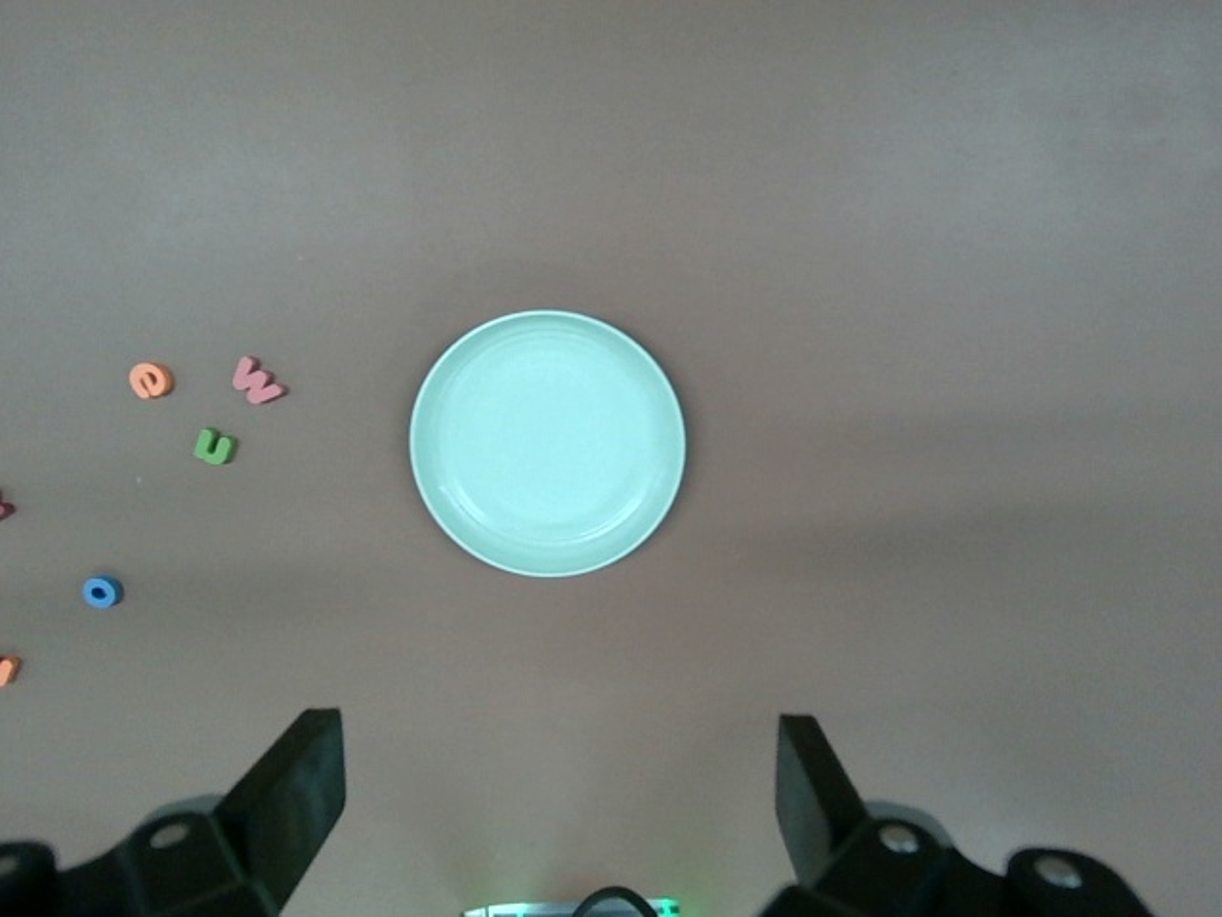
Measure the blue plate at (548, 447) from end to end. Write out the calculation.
Actual size ≈ 19.8 cm
Endpoints: (411, 444), (684, 444)
Size in pixels = 684 − 411 = 273 px
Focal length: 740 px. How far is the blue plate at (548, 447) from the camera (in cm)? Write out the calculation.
Depth = focal length × actual size / size in pixels = 740 × 19.8 / 273 = 53.7 cm
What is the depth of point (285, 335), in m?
0.538
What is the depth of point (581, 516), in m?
0.568
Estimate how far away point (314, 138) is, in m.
0.506
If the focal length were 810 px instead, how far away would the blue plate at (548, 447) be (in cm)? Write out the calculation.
Depth = focal length × actual size / size in pixels = 810 × 19.8 / 273 = 58.7 cm
